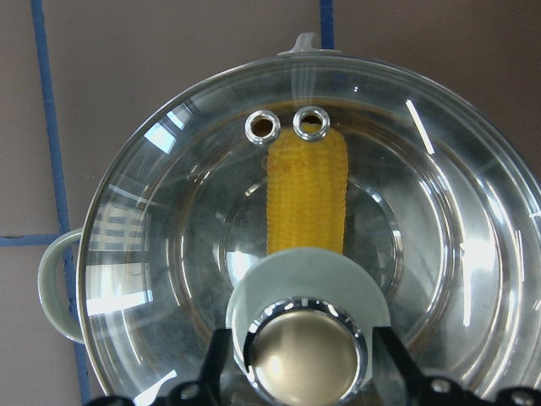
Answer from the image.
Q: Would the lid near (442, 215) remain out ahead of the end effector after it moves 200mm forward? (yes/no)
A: No.
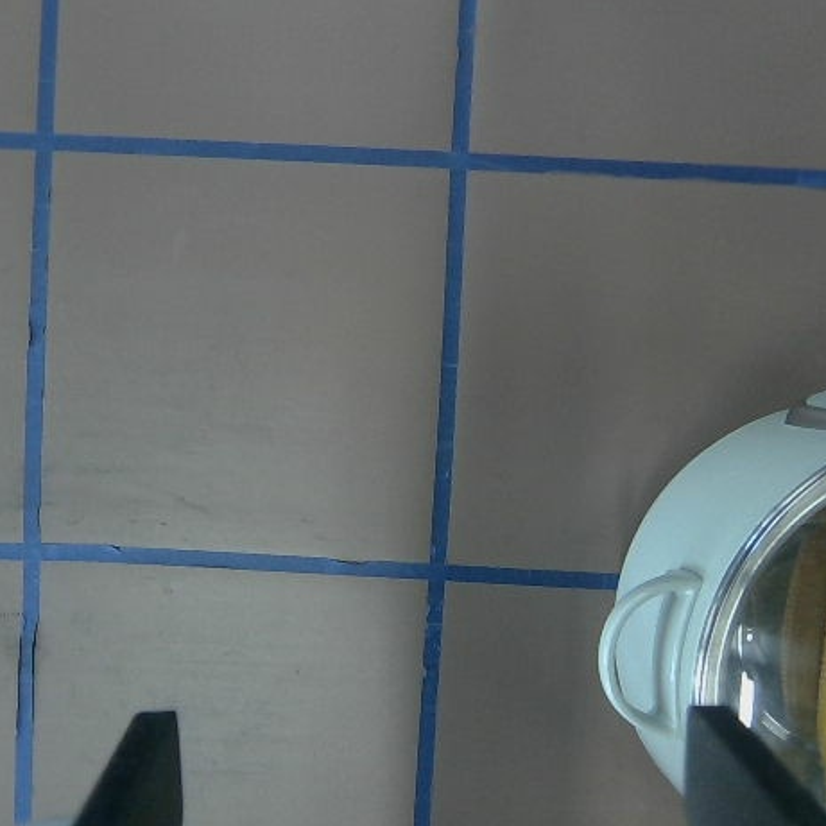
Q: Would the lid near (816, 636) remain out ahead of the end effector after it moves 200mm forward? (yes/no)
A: Yes.
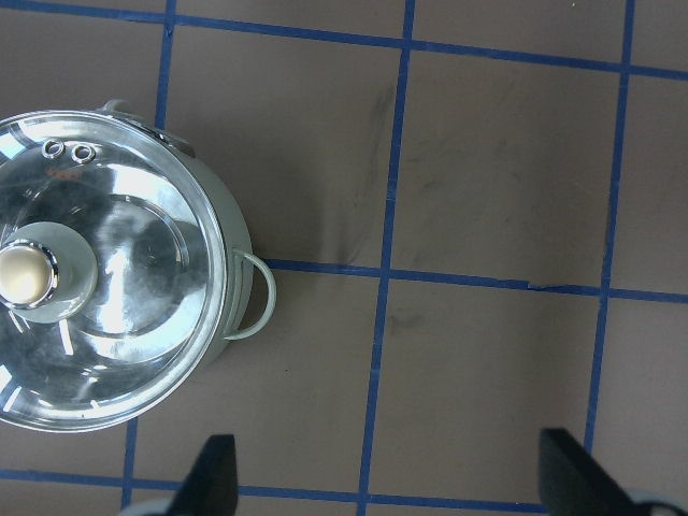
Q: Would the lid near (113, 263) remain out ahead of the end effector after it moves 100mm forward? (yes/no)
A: Yes.
